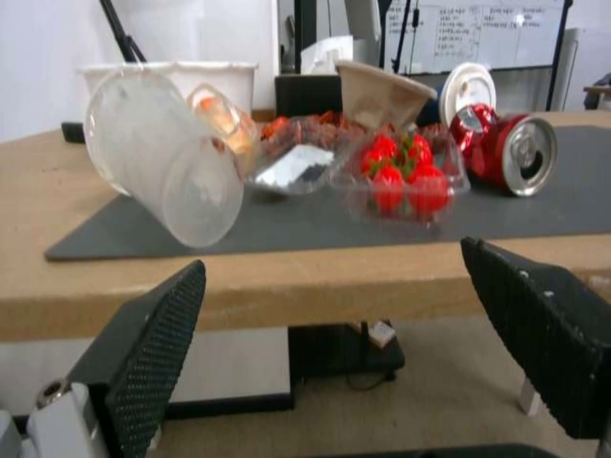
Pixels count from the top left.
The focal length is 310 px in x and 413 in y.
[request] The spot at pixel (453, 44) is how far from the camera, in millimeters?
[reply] 2353 mm
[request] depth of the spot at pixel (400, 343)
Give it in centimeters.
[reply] 127.1 cm
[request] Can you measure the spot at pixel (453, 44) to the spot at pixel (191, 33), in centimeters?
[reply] 230.0 cm
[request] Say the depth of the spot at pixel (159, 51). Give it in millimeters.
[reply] 692 mm
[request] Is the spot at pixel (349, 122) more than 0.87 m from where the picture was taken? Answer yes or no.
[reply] No
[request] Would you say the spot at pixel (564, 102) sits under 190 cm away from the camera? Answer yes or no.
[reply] No
